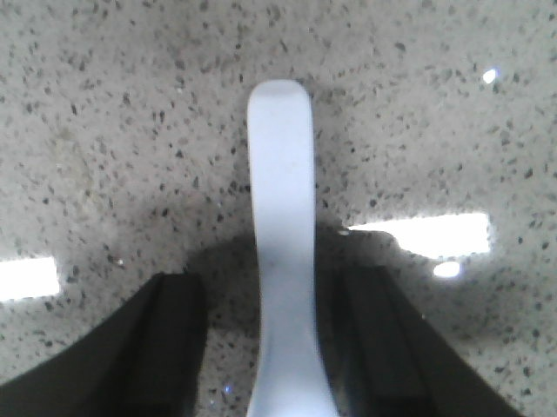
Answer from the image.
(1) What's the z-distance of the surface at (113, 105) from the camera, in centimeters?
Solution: 12.9 centimeters
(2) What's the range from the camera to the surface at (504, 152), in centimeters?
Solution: 12.3 centimeters
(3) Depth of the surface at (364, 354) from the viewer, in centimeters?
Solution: 8.1 centimeters
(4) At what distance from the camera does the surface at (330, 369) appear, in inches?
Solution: 5.0 inches
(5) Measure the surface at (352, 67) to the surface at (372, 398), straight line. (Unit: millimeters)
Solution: 87 millimeters
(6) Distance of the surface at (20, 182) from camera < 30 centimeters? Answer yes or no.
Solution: Yes
